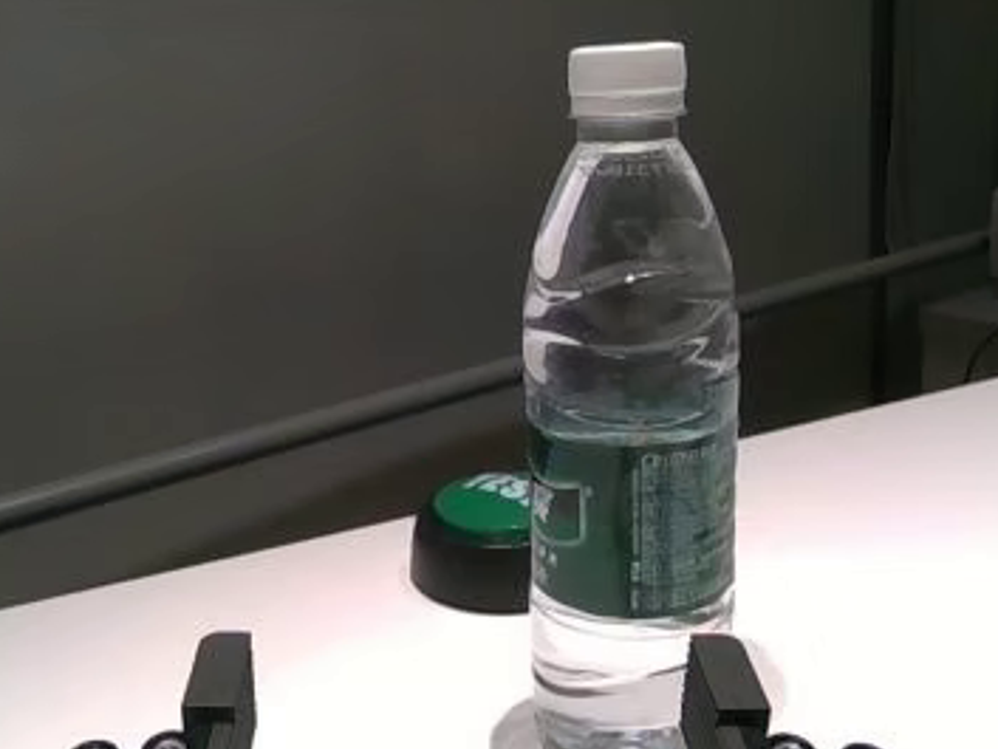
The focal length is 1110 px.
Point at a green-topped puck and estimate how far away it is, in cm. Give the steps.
Location: (467, 552)
Opposite edges: (470, 479), (470, 609)
Size in the image = 609 − 479 = 130 px
Actual size ≈ 5.7 cm
Distance from the camera = focal length × actual size / size in the image = 1110 × 5.7 / 130 = 48.7 cm
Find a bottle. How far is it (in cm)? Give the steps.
Location: (631, 351)
Opposite edges: (530, 426), (736, 426)
Size in the image = 736 − 530 = 206 px
Actual size ≈ 5.8 cm
Distance from the camera = focal length × actual size / size in the image = 1110 × 5.8 / 206 = 31.3 cm
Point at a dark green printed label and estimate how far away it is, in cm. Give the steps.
Location: (631, 521)
Opposite edges: (535, 524), (730, 524)
Size in the image = 730 − 535 = 195 px
Actual size ≈ 5.5 cm
Distance from the camera = focal length × actual size / size in the image = 1110 × 5.5 / 195 = 31.3 cm
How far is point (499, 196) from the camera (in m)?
1.118
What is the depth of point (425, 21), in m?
1.032
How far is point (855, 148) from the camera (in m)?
1.401
